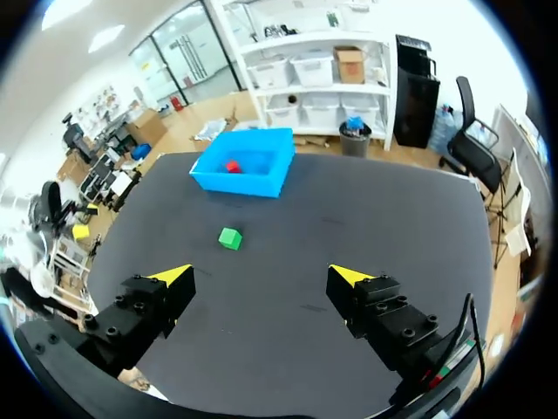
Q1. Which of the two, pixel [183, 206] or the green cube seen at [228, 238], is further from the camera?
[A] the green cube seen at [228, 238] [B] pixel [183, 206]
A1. [B] pixel [183, 206]

